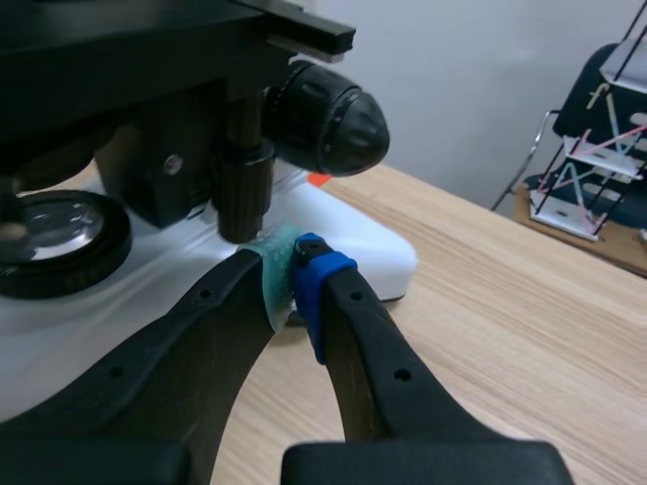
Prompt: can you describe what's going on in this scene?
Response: a black gripper with blue and teal material at its fingertips is reaching up to a small black knob under a dark piece of equipment that looks like a microscope. the equipment has a white base and sits on a pale wood table. in the background there's a plain light wall, a dark chair and a small structure made of rods and white platforms.

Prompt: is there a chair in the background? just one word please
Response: yes

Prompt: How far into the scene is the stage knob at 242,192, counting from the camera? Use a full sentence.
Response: Measured from the camera, the stage knob at 242,192 is 0.165m away.

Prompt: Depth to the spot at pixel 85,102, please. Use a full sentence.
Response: The z-distance from the camera to the spot at pixel 85,102 is 0.092m.

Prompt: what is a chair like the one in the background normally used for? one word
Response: sitting

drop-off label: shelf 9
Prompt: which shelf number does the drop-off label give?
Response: shelf 9

